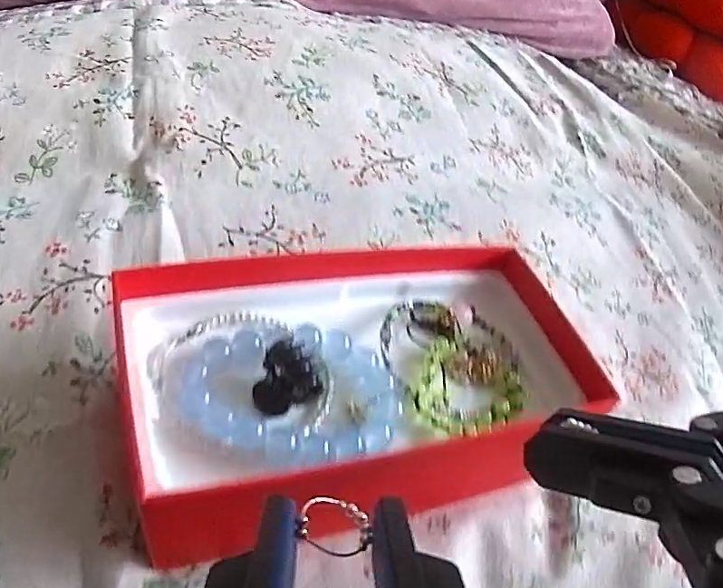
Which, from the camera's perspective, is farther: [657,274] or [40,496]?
[657,274]

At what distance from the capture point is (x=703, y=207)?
0.465m

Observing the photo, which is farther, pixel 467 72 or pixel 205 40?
pixel 467 72

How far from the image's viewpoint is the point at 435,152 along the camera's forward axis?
0.391 metres

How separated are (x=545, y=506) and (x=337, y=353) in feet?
0.369

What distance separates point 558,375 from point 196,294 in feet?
0.499

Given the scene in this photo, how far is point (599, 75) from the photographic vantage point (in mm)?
688

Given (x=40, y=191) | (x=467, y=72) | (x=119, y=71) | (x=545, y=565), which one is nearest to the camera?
(x=545, y=565)

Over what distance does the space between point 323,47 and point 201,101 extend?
5.11 inches

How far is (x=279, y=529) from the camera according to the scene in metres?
0.103

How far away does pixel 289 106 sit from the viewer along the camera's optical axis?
1.196 ft

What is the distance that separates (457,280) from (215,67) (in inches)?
9.51

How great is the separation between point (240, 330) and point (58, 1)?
51.5 centimetres

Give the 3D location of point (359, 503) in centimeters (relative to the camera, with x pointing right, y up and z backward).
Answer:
(0.0, -6.9, -17.4)

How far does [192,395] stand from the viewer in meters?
0.176

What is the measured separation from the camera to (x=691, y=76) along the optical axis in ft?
2.525

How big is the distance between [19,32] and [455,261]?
400 mm

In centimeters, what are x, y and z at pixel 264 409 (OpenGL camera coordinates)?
(-3.3, -3.8, -18.1)

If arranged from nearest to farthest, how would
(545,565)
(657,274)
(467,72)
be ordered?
1. (545,565)
2. (657,274)
3. (467,72)

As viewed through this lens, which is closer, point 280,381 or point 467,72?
point 280,381

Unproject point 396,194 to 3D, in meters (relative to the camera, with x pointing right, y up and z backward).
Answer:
(0.022, 0.063, -0.348)

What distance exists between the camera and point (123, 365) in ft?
0.530

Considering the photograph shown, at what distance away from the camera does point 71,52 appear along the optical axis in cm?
34.8
